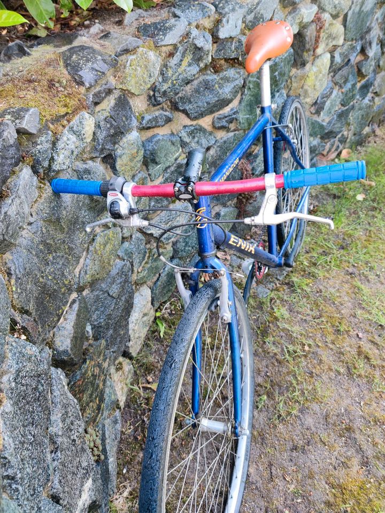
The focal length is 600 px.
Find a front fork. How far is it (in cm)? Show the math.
Location: (228, 308)
Edges: (204, 199), (236, 436)
Apparent span = √((236 - 204)² + (436 - 199)²) = 239 px
Real span ≈ 51.5 cm
Distance = focal length · real span / apparent span = 600 · 51.5 / 239 = 129.3 cm
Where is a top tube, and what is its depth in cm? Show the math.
Location: (240, 149)
Edges: (215, 181), (268, 115)
Apparent span = √((268 - 215)² + (181 - 115)²) = 85 px
Real span ≈ 20.2 cm
Distance = focal length · real span / apparent span = 600 · 20.2 / 85 = 142.6 cm
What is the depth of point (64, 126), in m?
1.197
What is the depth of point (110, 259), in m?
1.399
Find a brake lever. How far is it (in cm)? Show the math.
Location: (270, 209)
Edges: (262, 203), (333, 227)
Apparent span = √((333 - 262)² + (227 - 203)²) = 75 px
Real span ≈ 13.5 cm
Distance = focal length · real span / apparent span = 600 · 13.5 / 75 = 108.0 cm
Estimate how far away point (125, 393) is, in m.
1.560
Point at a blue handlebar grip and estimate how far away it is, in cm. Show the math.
Location: (325, 174)
Edges: (284, 180), (366, 169)
Apparent span = √((366 - 284)² + (180 - 169)²) = 83 px
Real span ≈ 14.2 cm
Distance = focal length · real span / apparent span = 600 · 14.2 / 83 = 102.7 cm
